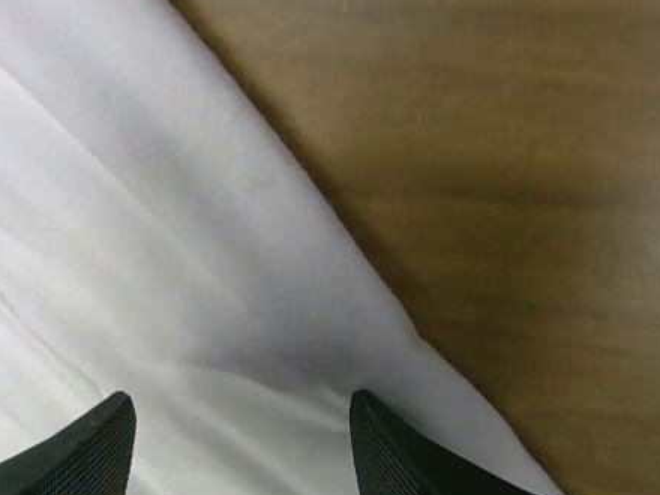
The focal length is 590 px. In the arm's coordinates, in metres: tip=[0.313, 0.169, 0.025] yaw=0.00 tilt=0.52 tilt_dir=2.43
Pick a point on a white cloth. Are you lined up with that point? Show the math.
White cloth: at (44, 215)
Spot straight below the gripper: (262, 374)
Error right in the picture ≈ -0.063 m
Error up in the picture ≈ 0.038 m
Picture right, in the arm's axes = (cos(yaw), sin(yaw)) = (cos(0.00), sin(0.00)) = (1.000, 0.000)
Picture up, in the arm's axes = (-sin(yaw), cos(yaw)) = (0.000, 1.000)
Move = error right × picture right + error up × picture up = -0.063 × (1.000, 0.000) + 0.038 × (0.000, 1.000) = (-0.063, 0.038) m
Goal = tip + move = (0.313, 0.169) + (-0.063, 0.038) = (0.250, 0.207) m
Length of the move = √((-0.063)² + 0.038²) = 0.074 m
Lined up (within 0.02 m)? 0.074 ≥ 0.02, so no
